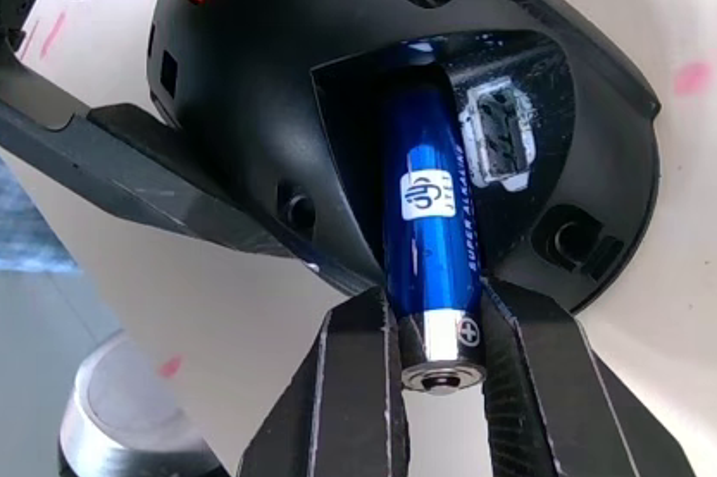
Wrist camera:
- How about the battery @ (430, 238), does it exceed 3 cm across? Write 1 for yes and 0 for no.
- 0
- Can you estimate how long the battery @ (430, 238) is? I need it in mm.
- Roughly 51 mm
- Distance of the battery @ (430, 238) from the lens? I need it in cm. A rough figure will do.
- Roughly 10 cm
